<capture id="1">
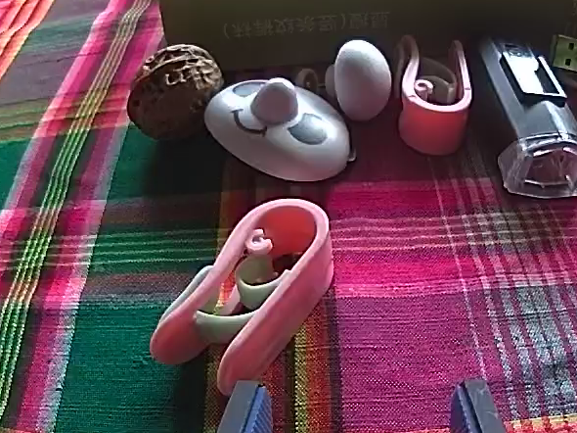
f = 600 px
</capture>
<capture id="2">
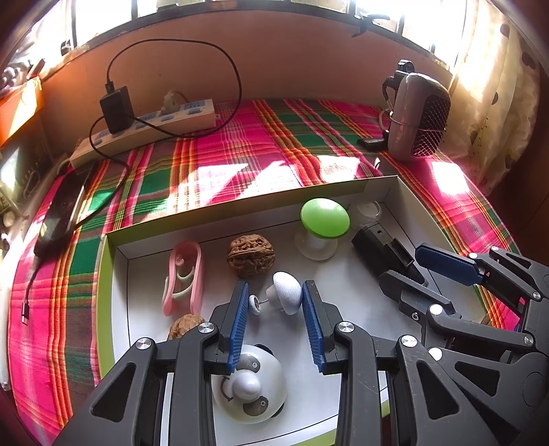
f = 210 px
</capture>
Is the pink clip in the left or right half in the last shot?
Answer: left
